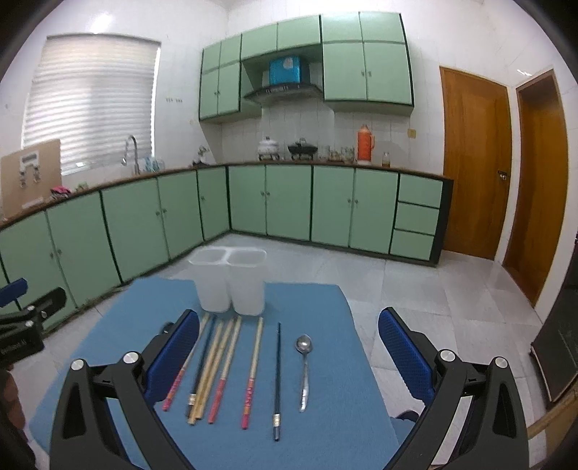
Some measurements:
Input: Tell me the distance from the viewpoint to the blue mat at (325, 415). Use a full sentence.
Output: In camera coordinates, the blue mat at (325, 415) has a depth of 0.8 feet.
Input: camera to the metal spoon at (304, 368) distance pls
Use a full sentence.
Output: Looking through the camera, the metal spoon at (304, 368) is about 1.0 feet away.
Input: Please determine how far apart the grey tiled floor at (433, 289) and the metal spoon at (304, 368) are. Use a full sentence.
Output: Taking depth into account, the grey tiled floor at (433, 289) and the metal spoon at (304, 368) are 4.8 feet apart.
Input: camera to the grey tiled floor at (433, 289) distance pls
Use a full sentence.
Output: Relative to the camera, the grey tiled floor at (433, 289) sits at a depth of 4.4 feet.
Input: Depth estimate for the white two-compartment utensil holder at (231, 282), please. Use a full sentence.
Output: The white two-compartment utensil holder at (231, 282) lies at roughly 1.3 feet from the camera.
